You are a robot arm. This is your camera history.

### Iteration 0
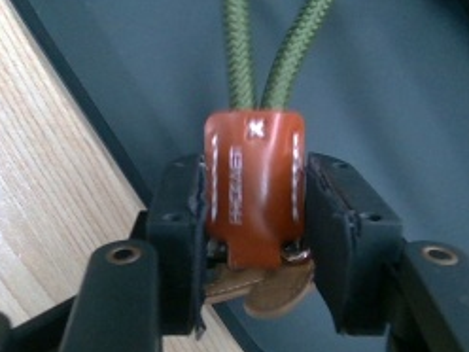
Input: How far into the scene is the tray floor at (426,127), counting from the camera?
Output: 16.8 cm
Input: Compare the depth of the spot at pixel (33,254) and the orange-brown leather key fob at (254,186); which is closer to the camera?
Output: the orange-brown leather key fob at (254,186)
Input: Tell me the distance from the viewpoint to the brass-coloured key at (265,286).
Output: 10.0 cm

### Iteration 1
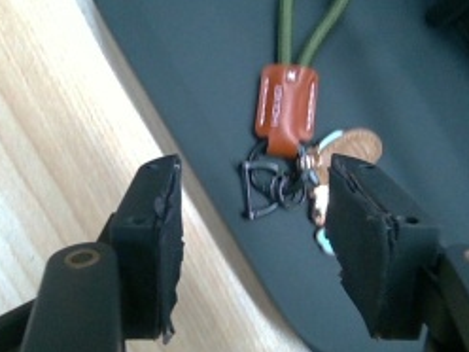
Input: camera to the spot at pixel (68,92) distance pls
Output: 18.2 cm
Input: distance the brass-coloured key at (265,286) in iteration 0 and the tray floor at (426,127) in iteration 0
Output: 10.8 cm
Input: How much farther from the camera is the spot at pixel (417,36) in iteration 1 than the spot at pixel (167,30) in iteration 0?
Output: 4.5 cm
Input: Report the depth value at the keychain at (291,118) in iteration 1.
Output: 18.7 cm
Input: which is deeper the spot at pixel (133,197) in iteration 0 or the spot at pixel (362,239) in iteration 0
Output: the spot at pixel (133,197) in iteration 0
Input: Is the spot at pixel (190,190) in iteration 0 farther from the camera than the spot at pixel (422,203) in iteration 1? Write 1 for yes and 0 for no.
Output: 0
